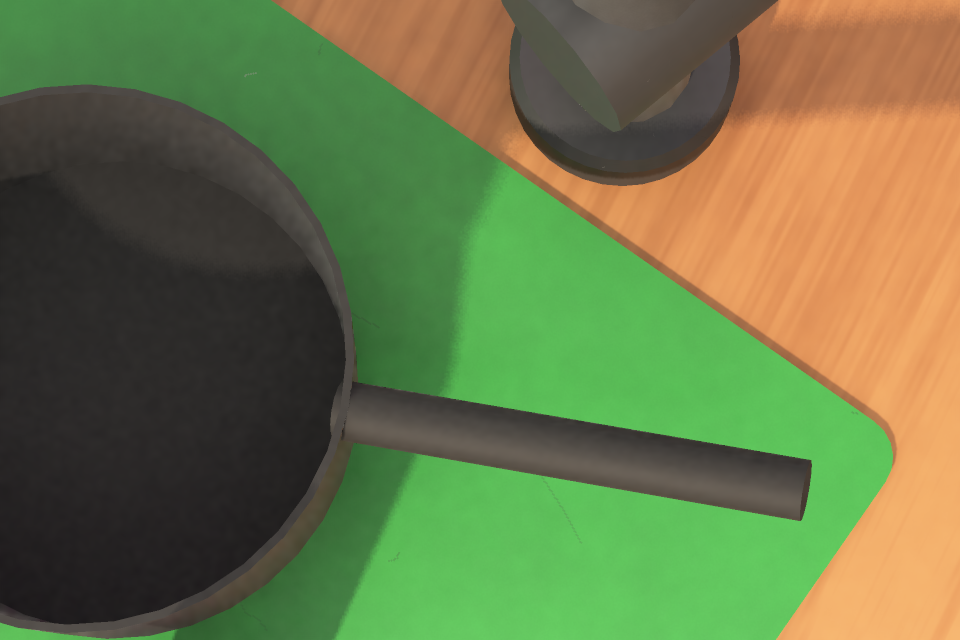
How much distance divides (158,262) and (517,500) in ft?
0.565

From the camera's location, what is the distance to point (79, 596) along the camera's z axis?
118.3 cm

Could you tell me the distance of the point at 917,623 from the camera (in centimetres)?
118.7

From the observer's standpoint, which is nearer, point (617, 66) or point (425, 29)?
point (617, 66)

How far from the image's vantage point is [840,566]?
1.191 m

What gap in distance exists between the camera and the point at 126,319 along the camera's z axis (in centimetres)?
119.9

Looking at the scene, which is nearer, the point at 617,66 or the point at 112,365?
the point at 617,66

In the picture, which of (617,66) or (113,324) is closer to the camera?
(617,66)

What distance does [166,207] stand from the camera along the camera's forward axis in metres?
1.206

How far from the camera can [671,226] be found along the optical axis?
121.1 cm

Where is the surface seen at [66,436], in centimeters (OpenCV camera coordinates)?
(-16.4, 4.6, 119.2)

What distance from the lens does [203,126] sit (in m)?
1.106

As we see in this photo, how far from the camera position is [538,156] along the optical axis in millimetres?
1216

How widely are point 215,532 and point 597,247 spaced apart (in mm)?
190

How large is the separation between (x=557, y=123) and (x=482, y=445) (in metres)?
0.167

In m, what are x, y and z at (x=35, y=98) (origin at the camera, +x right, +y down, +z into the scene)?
(-0.163, -0.081, 1.101)

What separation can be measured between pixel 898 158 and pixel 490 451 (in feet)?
0.808

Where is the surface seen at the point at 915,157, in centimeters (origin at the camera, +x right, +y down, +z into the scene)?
(17.6, -6.6, 121.5)

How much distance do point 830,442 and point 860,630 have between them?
0.075 metres

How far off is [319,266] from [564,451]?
0.520ft

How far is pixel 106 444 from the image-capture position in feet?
3.910
